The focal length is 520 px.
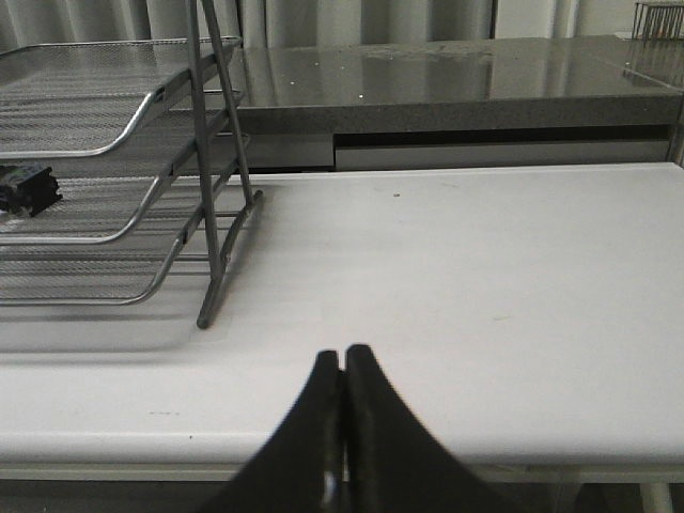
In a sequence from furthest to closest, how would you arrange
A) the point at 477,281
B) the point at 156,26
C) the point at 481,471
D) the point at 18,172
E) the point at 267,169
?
the point at 156,26 > the point at 267,169 > the point at 477,281 > the point at 18,172 > the point at 481,471

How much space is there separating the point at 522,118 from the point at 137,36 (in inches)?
38.38

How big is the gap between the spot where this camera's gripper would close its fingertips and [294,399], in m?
0.266

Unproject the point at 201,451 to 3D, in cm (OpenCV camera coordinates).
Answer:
(-8.8, 13.2, 33.8)

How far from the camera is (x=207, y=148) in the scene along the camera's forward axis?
46.5cm

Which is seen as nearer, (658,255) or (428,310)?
(428,310)

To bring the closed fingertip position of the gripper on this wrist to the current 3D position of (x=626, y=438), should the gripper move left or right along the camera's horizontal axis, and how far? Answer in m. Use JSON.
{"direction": "right", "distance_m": 0.175}

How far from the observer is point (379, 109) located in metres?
0.713

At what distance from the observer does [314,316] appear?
0.453 meters

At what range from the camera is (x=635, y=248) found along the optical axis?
1.754 feet

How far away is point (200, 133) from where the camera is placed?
455 millimetres

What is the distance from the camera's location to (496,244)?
0.555 metres

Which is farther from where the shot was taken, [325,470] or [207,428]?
[207,428]

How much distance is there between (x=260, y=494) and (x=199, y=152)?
42.3 centimetres

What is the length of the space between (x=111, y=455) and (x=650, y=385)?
0.365 metres

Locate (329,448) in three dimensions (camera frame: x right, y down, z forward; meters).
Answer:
(-0.001, 0.029, 0.075)

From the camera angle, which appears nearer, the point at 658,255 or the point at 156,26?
the point at 658,255

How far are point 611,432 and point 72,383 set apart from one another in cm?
37.3

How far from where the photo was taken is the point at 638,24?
3.778 ft

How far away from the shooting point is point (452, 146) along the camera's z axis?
0.738m

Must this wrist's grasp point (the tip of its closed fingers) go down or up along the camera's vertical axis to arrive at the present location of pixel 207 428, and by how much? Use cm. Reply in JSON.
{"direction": "down", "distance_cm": 8.9}

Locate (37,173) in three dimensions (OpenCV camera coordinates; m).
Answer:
(-0.234, -0.055, 0.413)

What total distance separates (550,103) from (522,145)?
2.59 inches

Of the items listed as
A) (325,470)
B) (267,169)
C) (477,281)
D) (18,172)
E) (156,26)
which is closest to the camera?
(325,470)

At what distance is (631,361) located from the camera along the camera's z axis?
1.274ft

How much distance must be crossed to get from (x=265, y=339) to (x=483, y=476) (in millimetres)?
191

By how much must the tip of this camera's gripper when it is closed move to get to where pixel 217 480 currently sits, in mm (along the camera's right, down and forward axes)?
(-82, 122, 230)
